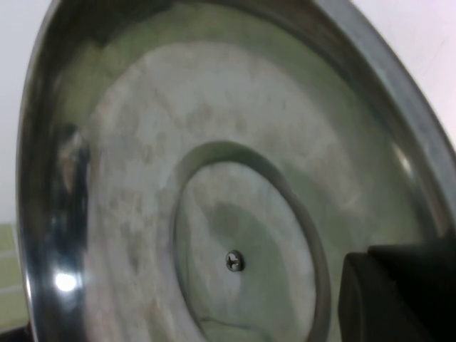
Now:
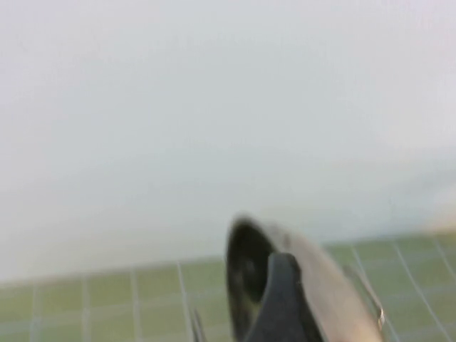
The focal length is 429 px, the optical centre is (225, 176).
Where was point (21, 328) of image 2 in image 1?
out of view
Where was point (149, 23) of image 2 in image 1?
out of view
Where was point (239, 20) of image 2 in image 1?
out of view
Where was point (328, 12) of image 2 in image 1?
out of view
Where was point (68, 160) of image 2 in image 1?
out of view
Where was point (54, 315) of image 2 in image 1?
out of view
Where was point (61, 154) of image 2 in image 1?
out of view
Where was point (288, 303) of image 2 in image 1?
on the gripper
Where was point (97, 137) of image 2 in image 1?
out of view
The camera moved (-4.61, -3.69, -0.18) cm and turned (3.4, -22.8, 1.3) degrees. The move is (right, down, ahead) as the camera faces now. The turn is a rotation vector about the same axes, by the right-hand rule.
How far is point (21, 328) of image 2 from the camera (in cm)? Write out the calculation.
In image 1: out of view, so can't triangulate
Estimated depth ≈ 48.7 cm
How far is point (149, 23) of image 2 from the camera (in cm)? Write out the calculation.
In image 1: out of view, so can't triangulate
Estimated depth ≈ 31.2 cm
